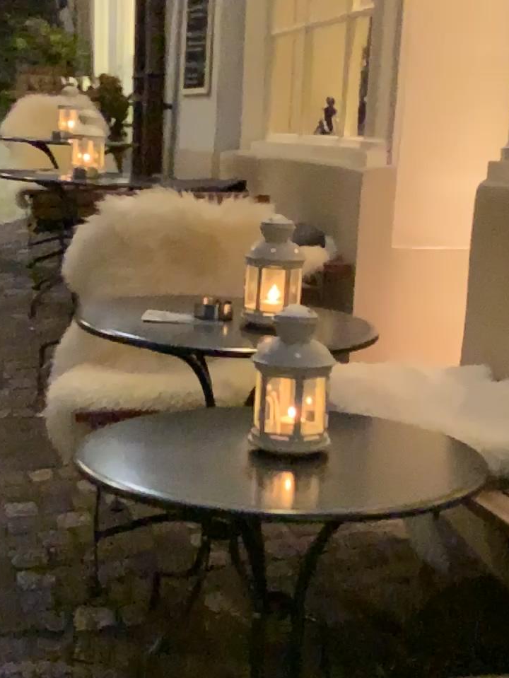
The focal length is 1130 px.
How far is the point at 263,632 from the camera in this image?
7.14 ft

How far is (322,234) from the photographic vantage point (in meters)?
3.95

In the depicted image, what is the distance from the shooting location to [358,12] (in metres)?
4.44

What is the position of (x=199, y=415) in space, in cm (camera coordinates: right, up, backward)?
(-9, -13, -191)

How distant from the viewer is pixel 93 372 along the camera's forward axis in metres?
2.58

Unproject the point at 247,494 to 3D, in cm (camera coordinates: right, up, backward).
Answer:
(-1, -20, -141)

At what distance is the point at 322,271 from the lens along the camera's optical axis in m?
3.78

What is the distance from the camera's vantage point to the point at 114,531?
2798mm

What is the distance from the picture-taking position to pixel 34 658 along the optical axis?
2354 millimetres

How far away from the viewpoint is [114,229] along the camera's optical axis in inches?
111

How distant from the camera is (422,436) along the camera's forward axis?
158cm
